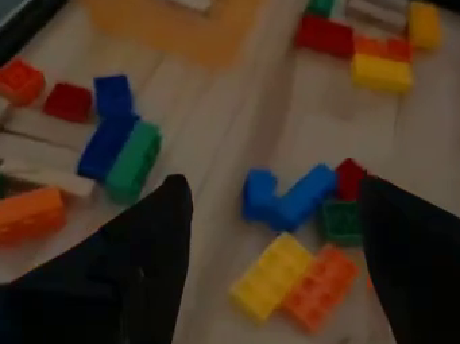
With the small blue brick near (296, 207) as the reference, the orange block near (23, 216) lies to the left in the picture.
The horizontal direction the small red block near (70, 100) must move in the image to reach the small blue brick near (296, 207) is right.
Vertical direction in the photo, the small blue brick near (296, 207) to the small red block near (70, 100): up.
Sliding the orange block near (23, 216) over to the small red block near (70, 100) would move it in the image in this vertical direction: up.
